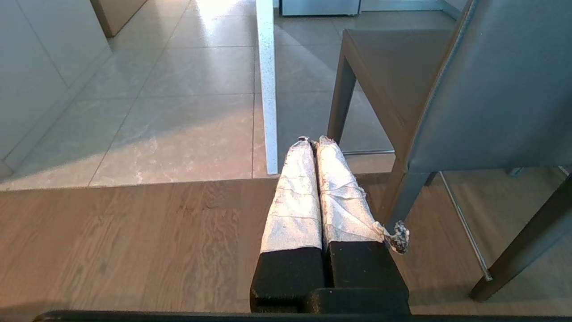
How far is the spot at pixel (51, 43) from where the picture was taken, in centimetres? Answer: Around 127.1 centimetres
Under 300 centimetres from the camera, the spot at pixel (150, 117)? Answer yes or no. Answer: Yes
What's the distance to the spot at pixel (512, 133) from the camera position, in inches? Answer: Around 14.1 inches
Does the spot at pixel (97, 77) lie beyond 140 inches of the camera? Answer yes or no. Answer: No
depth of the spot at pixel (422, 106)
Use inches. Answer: Around 13.8 inches
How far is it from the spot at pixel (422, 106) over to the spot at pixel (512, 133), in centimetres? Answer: Around 12.2 centimetres
